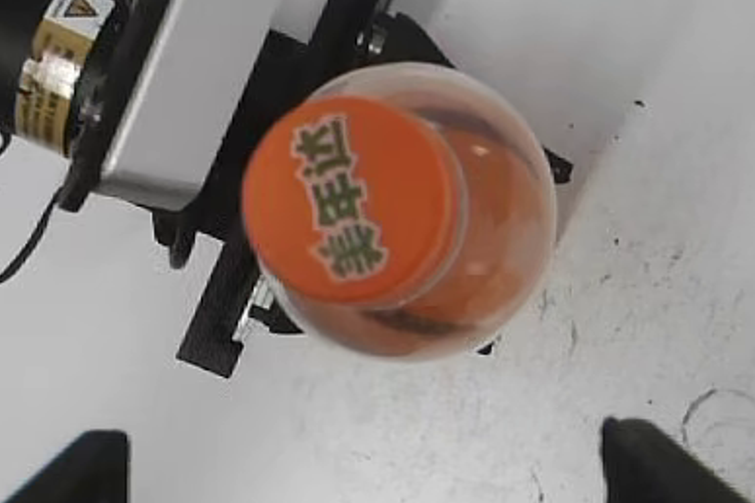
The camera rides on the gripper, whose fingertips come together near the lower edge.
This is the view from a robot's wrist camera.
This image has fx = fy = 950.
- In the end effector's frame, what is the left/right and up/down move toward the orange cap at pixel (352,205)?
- The gripper should go 0.1 centimeters left and 3.0 centimeters up.
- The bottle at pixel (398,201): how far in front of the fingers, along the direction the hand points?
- Roughly 2.6 centimeters ahead of the tips.
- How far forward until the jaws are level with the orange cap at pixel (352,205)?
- About 2.6 centimeters, forward only.
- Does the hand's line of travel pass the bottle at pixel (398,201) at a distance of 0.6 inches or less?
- No.
